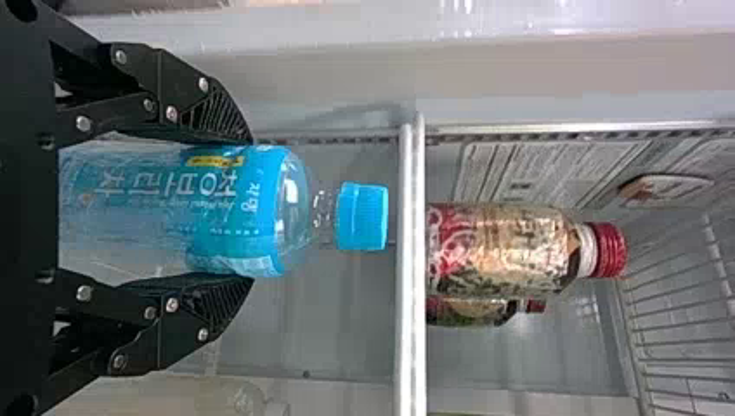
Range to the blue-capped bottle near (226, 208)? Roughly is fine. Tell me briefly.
The blue-capped bottle near (226, 208) appears at a camera distance of 16 centimeters.
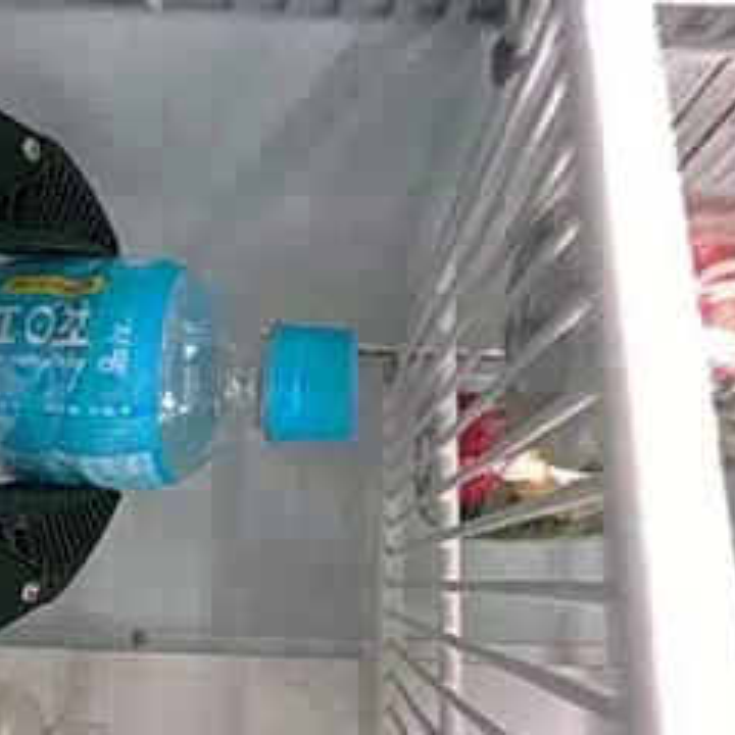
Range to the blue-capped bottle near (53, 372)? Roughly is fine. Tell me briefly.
The blue-capped bottle near (53, 372) appears at a camera distance of 16 centimeters.
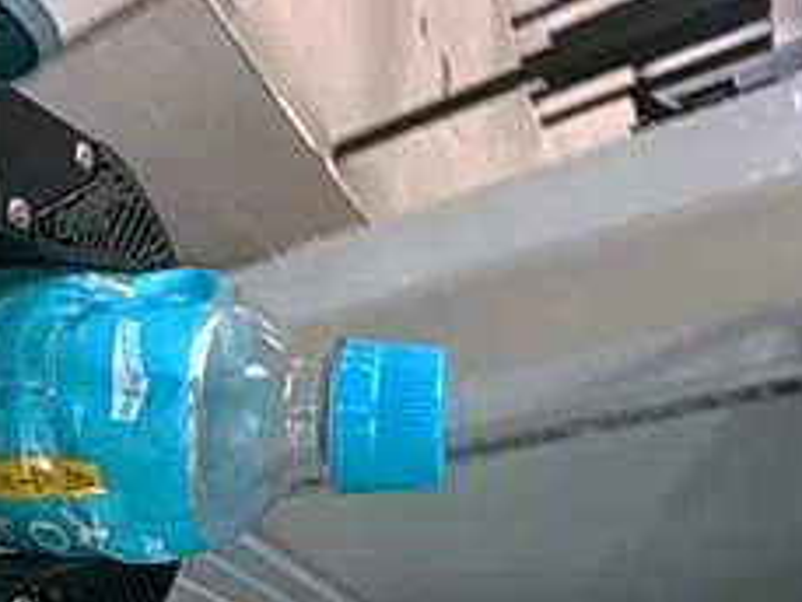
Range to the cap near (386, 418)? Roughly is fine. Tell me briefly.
The cap near (386, 418) appears at a camera distance of 16 centimeters.
